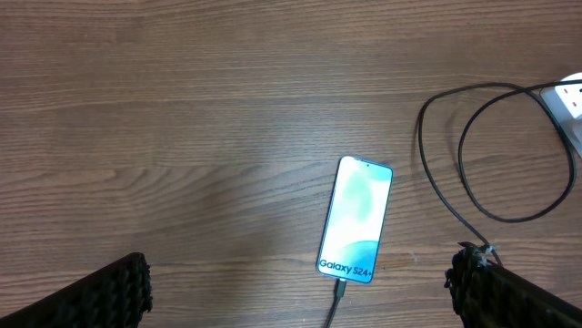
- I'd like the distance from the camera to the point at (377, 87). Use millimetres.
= 425
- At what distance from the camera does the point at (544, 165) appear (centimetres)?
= 43.7
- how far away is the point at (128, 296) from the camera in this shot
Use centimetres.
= 7.2
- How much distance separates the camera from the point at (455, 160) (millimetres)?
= 424
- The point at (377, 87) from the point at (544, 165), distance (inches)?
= 10.9
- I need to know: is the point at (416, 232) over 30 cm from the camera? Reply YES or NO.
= YES
